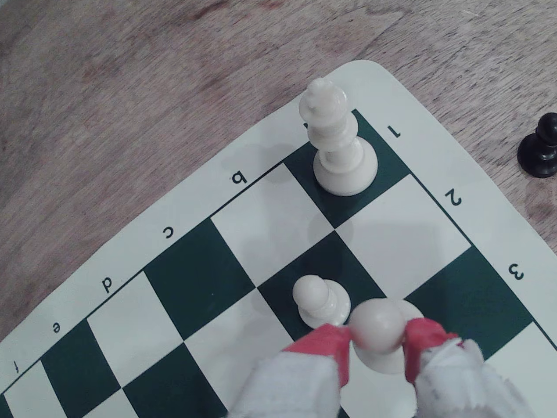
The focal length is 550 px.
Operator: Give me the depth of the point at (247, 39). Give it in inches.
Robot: 9.9 in
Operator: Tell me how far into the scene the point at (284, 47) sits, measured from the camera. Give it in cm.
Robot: 24.4 cm
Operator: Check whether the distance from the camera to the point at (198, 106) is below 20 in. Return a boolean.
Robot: True
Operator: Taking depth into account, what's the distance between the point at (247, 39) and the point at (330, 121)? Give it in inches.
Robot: 4.3 in
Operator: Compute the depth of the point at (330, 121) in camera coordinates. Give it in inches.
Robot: 6.5 in
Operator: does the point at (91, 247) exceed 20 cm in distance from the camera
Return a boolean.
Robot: True
